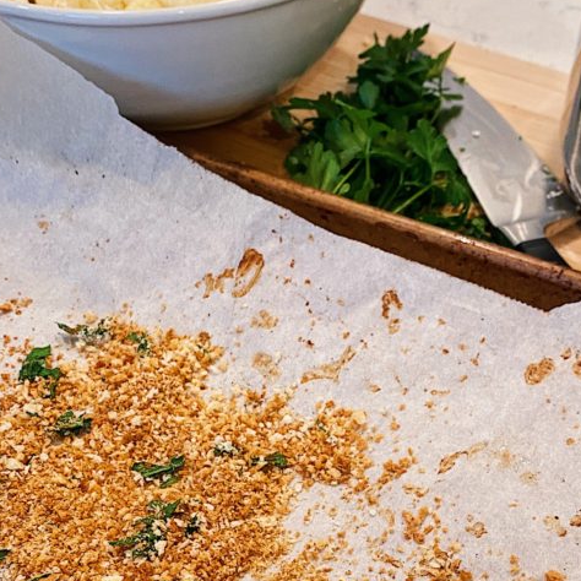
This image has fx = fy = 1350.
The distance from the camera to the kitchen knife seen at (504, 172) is 0.599 m.
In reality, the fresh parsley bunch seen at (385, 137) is 0.096 m wide.
